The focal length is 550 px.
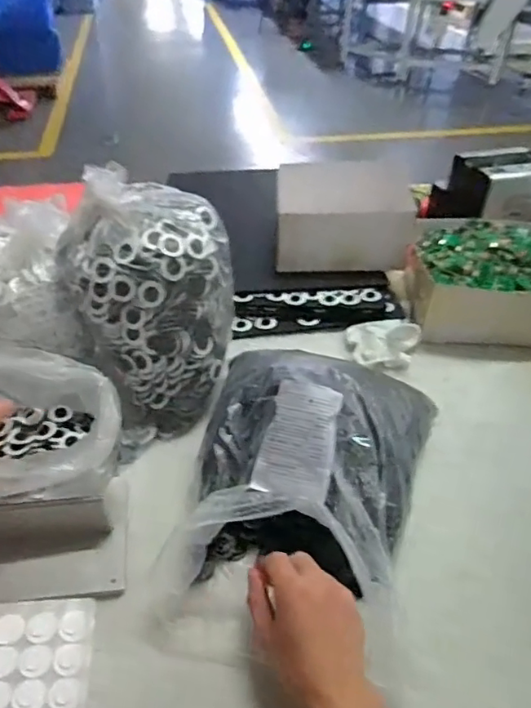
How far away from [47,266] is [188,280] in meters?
0.174

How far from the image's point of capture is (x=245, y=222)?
1060 millimetres

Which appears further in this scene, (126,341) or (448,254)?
(448,254)

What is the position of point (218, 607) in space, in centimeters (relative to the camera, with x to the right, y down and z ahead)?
(-4.4, 23.3, 47.4)

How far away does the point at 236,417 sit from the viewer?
559 millimetres

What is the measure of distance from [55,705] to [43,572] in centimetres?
13.7

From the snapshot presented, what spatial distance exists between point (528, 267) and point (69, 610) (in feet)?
2.374

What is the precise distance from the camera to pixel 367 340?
0.778 metres

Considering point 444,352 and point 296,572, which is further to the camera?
point 444,352

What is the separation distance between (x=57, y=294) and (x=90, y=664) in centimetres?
40.5

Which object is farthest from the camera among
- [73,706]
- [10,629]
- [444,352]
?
[444,352]

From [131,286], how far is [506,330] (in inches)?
20.84

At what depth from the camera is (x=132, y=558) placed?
0.509 meters

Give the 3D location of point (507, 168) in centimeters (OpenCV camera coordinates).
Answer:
(36.8, -27.6, 91.9)

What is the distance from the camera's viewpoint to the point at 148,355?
1.990 feet

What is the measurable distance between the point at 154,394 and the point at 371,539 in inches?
11.83

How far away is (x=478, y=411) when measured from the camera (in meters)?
0.699

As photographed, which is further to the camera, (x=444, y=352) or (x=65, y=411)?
(x=444, y=352)

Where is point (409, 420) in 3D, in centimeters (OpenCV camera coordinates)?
(15.2, 7.3, 58.8)

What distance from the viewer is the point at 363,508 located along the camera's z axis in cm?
48.1

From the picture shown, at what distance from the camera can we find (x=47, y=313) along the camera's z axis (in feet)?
2.072

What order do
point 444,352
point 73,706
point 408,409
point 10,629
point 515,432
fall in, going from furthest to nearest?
point 444,352 → point 515,432 → point 408,409 → point 10,629 → point 73,706

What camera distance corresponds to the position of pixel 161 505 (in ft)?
1.928
